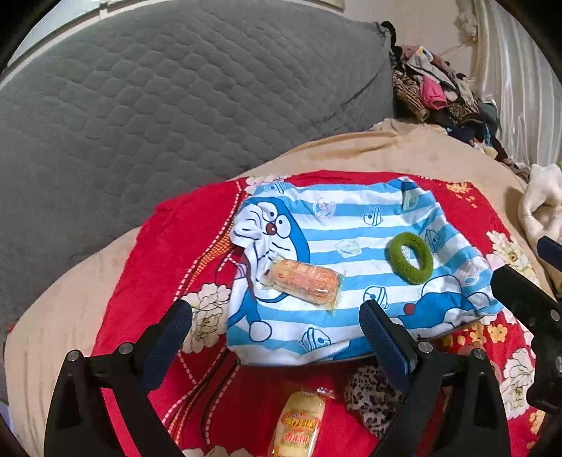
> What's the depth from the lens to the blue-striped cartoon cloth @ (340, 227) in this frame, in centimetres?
33.7
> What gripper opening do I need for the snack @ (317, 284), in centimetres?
4.3
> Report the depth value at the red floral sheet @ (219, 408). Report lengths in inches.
6.9
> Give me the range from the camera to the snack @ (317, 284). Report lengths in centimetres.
24.0
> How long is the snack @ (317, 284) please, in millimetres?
88
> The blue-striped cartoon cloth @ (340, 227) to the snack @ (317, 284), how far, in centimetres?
13.2
